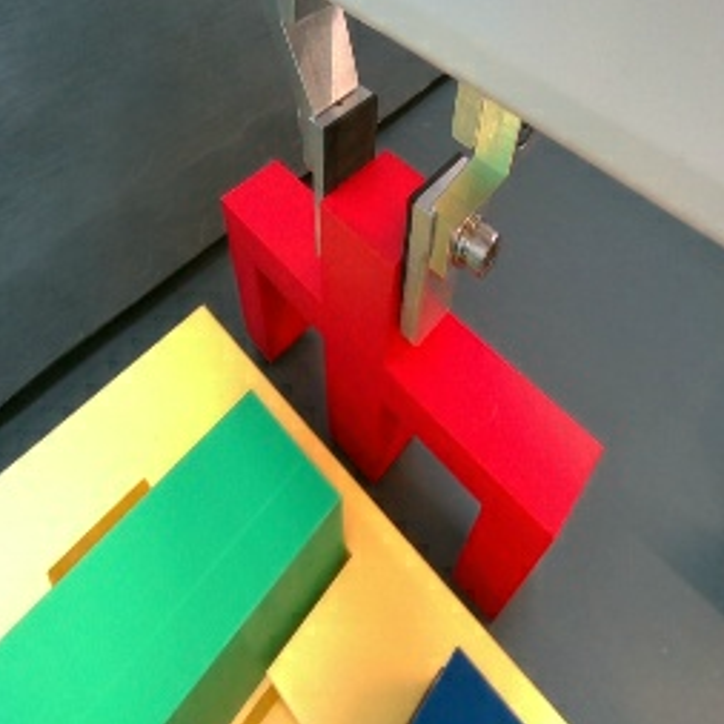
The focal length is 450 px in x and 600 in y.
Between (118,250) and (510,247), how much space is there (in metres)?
0.230

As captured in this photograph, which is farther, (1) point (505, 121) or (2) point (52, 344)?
(2) point (52, 344)

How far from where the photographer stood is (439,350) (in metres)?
0.164

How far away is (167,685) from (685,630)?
18.8 cm

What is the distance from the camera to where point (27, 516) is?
0.452 ft

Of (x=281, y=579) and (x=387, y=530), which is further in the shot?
(x=387, y=530)

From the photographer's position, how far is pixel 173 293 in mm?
263

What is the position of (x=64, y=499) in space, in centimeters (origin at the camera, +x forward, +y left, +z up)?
(14.1, 9.6, -3.3)

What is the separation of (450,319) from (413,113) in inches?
9.24

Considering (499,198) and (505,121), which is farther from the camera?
(499,198)

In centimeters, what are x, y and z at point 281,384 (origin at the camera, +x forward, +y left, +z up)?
(23.2, 4.2, -0.9)

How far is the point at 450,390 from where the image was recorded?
156 millimetres

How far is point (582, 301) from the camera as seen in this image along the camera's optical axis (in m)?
0.260

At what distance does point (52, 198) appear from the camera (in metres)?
0.224

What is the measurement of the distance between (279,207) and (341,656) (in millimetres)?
140

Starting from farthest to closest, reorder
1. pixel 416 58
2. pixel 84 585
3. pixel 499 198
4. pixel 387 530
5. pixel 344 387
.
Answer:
1. pixel 416 58
2. pixel 499 198
3. pixel 344 387
4. pixel 387 530
5. pixel 84 585

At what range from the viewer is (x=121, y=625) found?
0.320ft

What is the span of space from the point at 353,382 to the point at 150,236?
147 mm

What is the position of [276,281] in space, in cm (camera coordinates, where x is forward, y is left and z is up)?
(19.7, 3.8, 2.7)

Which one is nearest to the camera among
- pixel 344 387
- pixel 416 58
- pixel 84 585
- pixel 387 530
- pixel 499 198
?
pixel 84 585

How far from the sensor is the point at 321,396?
228 millimetres

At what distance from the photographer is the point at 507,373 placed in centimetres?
16.2
